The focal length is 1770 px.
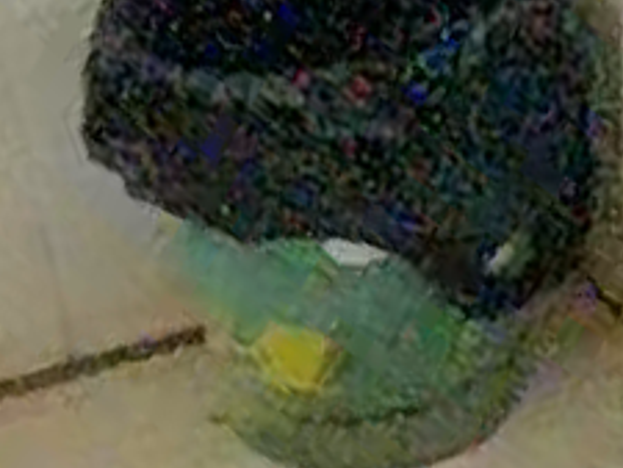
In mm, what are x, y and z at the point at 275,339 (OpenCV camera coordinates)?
(-20, 59, 1000)

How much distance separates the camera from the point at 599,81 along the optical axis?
1019 millimetres

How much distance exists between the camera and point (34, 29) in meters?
1.041

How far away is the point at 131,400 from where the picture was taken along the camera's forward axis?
3.472 feet

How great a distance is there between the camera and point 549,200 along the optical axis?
101.4 centimetres

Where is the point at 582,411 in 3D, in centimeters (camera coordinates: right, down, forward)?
(15.3, 10.0, 98.9)

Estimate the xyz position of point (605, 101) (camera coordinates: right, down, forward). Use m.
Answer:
(0.170, -0.077, 1.021)

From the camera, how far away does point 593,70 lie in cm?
101.9

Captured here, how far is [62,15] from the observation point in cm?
104.2

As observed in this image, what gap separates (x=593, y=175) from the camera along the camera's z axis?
1.029 m

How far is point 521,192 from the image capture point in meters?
1.013

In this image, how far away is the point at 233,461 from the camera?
3.292 feet
